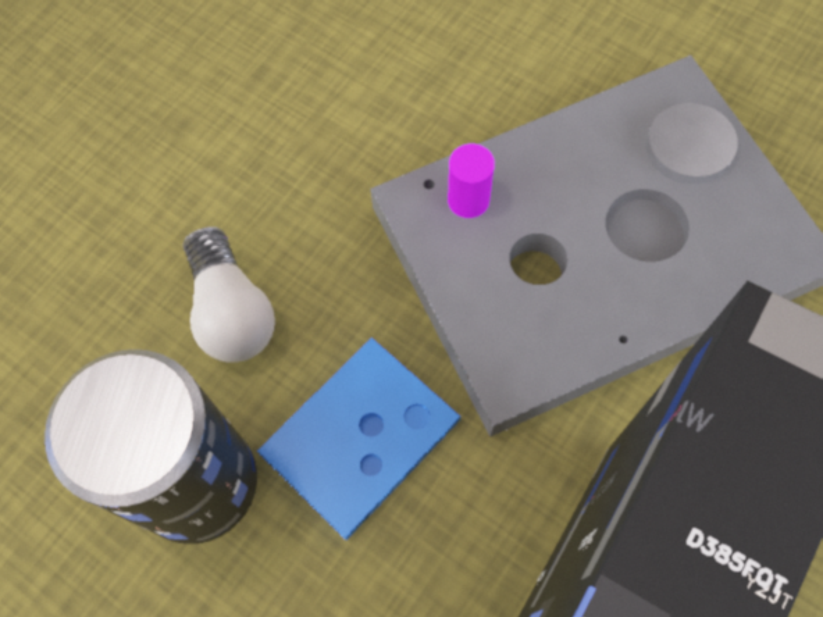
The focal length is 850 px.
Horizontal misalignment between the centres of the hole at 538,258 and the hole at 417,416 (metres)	0.109
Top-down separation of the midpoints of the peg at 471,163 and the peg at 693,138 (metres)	0.131
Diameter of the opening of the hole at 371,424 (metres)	0.013
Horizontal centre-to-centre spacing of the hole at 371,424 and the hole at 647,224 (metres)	0.188
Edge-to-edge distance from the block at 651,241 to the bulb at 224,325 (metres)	0.079
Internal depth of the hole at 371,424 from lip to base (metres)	0.007
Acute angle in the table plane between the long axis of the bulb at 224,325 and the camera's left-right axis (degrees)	68
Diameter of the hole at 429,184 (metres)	0.007
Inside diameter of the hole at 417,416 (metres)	0.014
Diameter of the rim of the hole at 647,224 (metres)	0.046
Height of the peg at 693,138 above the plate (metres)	0.008
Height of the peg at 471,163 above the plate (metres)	0.038
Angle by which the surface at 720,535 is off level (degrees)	0
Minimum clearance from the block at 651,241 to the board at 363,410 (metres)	0.010
